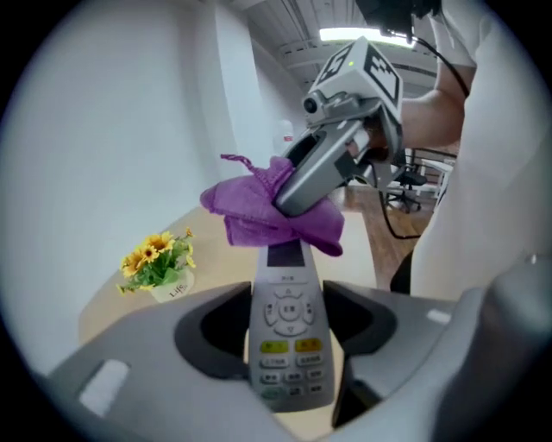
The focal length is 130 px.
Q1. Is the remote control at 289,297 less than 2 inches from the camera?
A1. no

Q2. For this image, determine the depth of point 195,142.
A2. 723 millimetres

